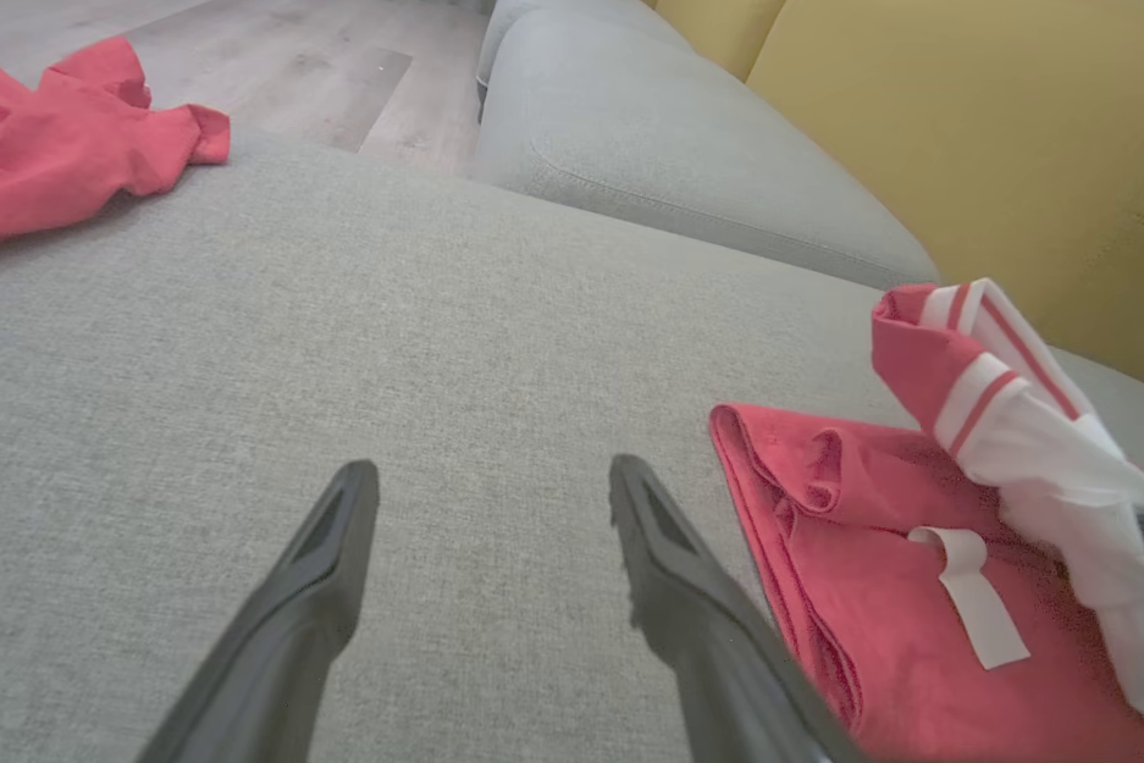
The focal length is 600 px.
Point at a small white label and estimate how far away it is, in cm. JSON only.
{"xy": [973, 595], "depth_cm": 21.5}
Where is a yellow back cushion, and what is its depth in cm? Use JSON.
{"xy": [990, 116], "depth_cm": 75.4}
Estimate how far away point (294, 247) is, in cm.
29.2
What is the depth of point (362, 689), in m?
0.159
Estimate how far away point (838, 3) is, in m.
1.165
